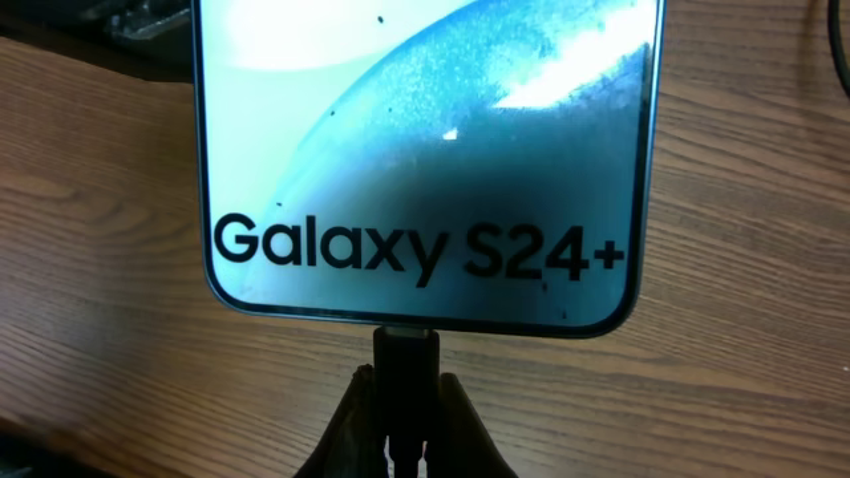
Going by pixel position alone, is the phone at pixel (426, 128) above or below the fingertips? In the image, the phone at pixel (426, 128) is above the fingertips.
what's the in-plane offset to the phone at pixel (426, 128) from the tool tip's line That's 0.1 centimeters right and 5.9 centimeters up.
